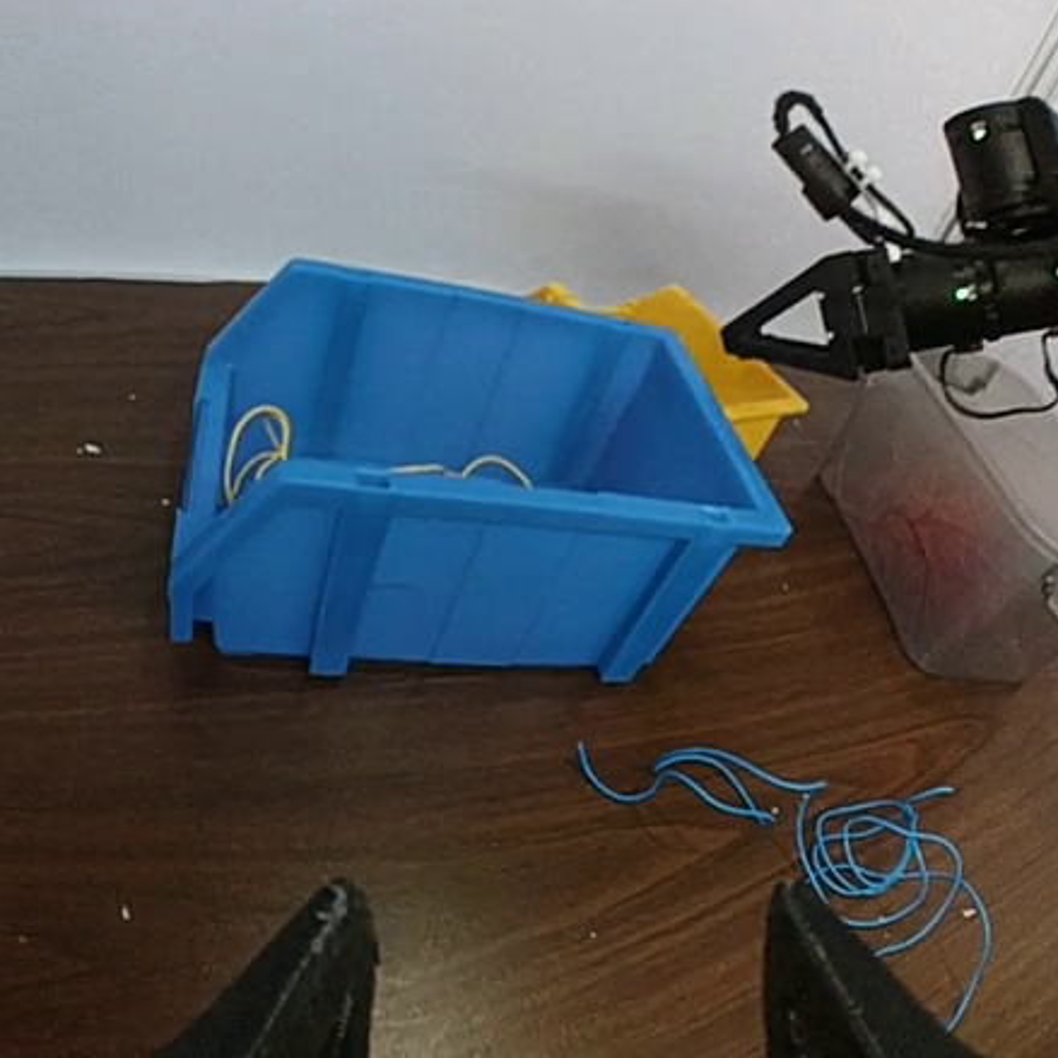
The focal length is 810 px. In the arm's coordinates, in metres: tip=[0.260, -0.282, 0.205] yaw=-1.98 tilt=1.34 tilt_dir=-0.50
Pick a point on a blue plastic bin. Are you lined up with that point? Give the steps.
Blue plastic bin: pixel (338, 562)
Spot straight below the gripper: below the image
Error right in the image ≈ -0.043 m
Error up in the image ≈ 0.167 m
Image right, in the arm's axes = (cos(yaw), sin(yaw)) = (cos(-1.98), sin(-1.98)) = (-0.398, -0.917)
Image up, in the arm's axes = (-sin(yaw), cos(yaw)) = (0.917, -0.398)
Move = error right * image right + error up * image up = -0.043 * (-0.398, -0.917) + 0.167 * (0.917, -0.398) = (0.170, -0.027) m
Target = tip + move = (0.260, -0.282) + (0.170, -0.027) = (0.430, -0.309) m
Length of the move = sqrt(0.170^2 + (-0.027)^2) = 0.172 m
Lined up (within 0.02 m)? 0.172 >= 0.02, so no
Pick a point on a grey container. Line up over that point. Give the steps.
Grey container: pixel (998, 541)
Spot straight below the gripper: below the image
Error right in the image ≈ 0.283 m
Error up in the image ≈ 0.263 m
Image right, in the arm's axes = (cos(yaw), sin(yaw)) = (cos(-1.98), sin(-1.98)) = (-0.398, -0.917)
Image up, in the arm's axes = (-sin(yaw), cos(yaw)) = (0.917, -0.398)
Move = error right * image right + error up * image up = 0.283 * (-0.398, -0.917) + 0.263 * (0.917, -0.398) = (0.129, -0.364) m
Target = tip + move = (0.260, -0.282) + (0.129, -0.364) = (0.389, -0.646) m
Length of the move = sqrt(0.129^2 + (-0.364)^2) = 0.386 m
Lined up before moving (within 0.02 m)? 0.386 >= 0.02, so no
